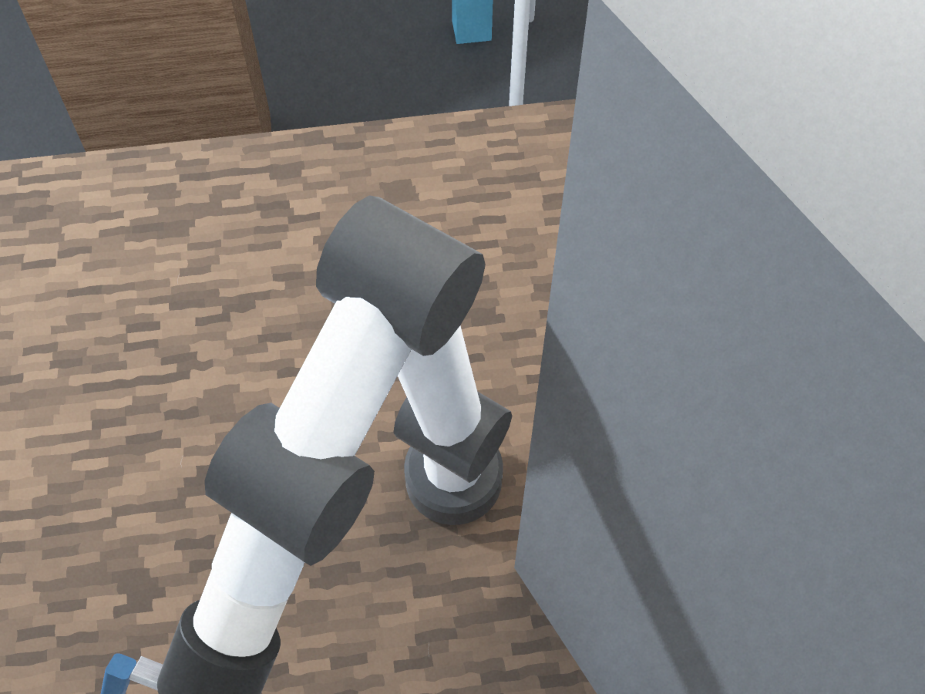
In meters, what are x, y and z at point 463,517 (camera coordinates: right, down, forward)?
(0.001, 0.145, 0.944)

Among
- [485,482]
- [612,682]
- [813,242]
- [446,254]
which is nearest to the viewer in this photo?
[813,242]

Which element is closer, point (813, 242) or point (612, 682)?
point (813, 242)

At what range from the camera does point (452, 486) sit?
36.56 inches

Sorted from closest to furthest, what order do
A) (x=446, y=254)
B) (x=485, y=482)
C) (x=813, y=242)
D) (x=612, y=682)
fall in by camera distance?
(x=813, y=242)
(x=446, y=254)
(x=612, y=682)
(x=485, y=482)

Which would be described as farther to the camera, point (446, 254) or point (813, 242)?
point (446, 254)

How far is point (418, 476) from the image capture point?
0.946 metres

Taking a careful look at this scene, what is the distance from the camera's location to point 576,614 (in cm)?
83.0

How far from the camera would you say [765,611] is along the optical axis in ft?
1.685

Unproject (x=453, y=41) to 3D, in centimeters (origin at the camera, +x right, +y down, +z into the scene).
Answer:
(-2.0, -69.5, 250.9)

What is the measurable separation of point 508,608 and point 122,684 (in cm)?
34.8

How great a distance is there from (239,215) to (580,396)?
0.625 m

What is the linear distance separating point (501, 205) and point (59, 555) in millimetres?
538

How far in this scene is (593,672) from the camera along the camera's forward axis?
2.837ft

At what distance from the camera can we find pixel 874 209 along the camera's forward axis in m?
0.344

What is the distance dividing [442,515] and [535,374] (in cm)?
17.4

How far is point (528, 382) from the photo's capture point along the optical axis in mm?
1032

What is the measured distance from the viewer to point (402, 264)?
0.588 m

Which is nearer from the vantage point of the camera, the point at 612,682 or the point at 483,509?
the point at 612,682

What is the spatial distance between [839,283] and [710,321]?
89mm

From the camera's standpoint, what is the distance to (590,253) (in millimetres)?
499

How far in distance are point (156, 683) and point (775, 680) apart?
372 mm

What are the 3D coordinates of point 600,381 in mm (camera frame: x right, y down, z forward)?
(70, 17, 561)
